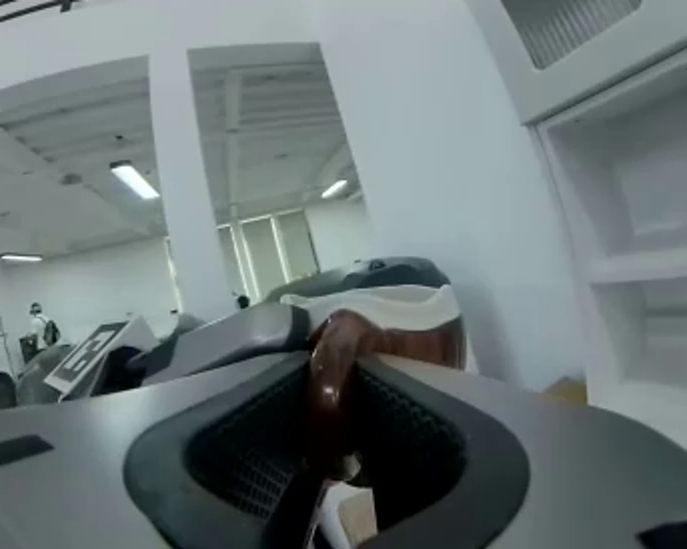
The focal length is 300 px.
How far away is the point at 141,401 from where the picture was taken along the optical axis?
0.250 ft

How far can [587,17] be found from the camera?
0.765 feet

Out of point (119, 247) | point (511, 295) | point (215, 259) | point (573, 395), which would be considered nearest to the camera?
point (573, 395)

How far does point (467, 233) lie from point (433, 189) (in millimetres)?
213

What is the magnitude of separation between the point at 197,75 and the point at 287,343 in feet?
7.302

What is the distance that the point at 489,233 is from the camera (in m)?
0.867

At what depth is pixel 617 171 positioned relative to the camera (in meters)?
0.456

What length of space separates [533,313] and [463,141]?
0.553 m

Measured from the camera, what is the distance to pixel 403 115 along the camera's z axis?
105.4 centimetres

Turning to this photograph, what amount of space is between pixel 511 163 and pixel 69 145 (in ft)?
10.795

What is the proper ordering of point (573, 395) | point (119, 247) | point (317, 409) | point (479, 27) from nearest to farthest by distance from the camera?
1. point (317, 409)
2. point (479, 27)
3. point (573, 395)
4. point (119, 247)

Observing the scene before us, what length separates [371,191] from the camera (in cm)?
149.7

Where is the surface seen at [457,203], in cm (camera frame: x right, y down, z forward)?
(38.4, -22.7, 95.6)

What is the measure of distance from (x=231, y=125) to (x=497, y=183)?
246.0cm

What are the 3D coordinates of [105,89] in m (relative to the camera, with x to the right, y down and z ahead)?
(-1.718, -1.212, 1.536)

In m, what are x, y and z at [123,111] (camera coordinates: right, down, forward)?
(-1.785, -1.209, 1.853)

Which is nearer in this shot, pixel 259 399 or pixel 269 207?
pixel 259 399

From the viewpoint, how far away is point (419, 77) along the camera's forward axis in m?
0.890

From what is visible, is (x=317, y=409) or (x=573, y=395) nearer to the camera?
(x=317, y=409)

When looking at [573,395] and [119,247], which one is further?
[119,247]

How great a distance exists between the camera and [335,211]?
5.314 meters

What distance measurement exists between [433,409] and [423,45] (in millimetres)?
1108

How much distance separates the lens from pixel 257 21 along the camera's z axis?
1339mm
